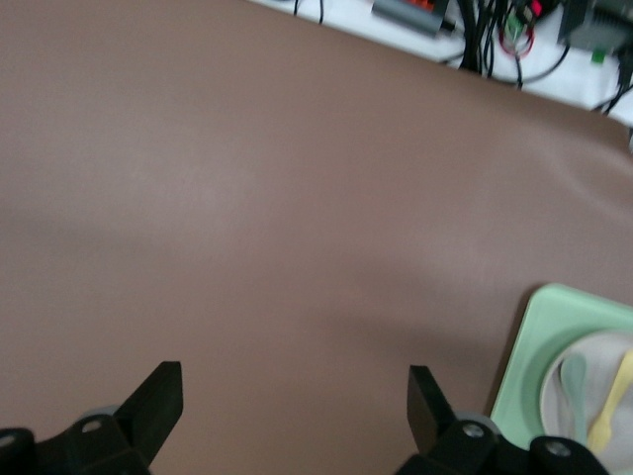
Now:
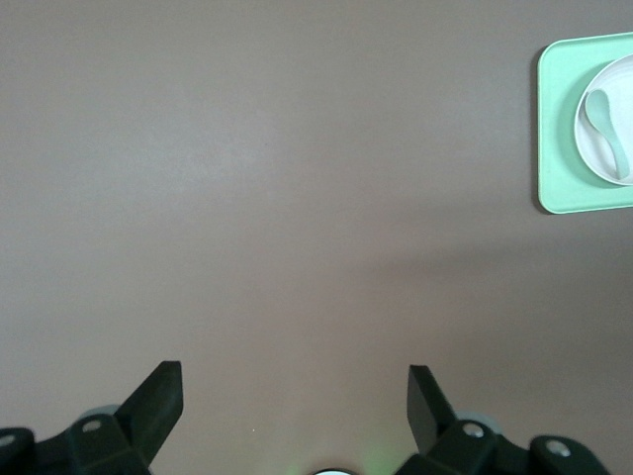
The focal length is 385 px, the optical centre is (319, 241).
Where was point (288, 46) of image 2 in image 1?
[281, 165]
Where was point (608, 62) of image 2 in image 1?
[598, 329]
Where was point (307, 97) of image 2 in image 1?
[277, 227]
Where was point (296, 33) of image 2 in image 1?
[295, 156]
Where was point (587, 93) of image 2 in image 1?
[569, 352]
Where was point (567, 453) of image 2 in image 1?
on the gripper
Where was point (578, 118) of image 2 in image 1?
[552, 372]
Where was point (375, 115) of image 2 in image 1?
[343, 278]
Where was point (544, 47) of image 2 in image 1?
[544, 282]
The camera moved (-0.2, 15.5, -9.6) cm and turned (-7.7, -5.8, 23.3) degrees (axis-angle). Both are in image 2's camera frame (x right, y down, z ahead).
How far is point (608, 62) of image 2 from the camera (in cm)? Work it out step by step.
In image 1: (598, 329)
Lens distortion: small
With the camera's turn undone = (598, 329) rotated by (7.7, 5.8, -23.3) degrees = (664, 148)
Shift in y = 148 - 62 = 86 px
Pixels from centre = 148 - 241 = -93 px
Depth = (focal length * move down - pixels from centre * move ahead) / shift = (385 * 15.5 - (-93) * (-9.6)) / 86 = (5967.5 - 892.8) / 86 = 5074.7 / 86 = 59.0 cm
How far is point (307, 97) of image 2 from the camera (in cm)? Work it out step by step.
In image 1: (277, 227)
Lens distortion: small
With the camera's turn undone = (277, 227) rotated by (7.7, 5.8, -23.3) degrees = (302, 186)
Shift in y = 186 - 97 = 89 px
Pixels from centre = 186 - 241 = -55 px
Depth = (focal length * move down - pixels from centre * move ahead) / shift = (385 * 15.5 - (-55) * (-9.6)) / 89 = (5967.5 - 528) / 89 = 5439.5 / 89 = 61.1 cm
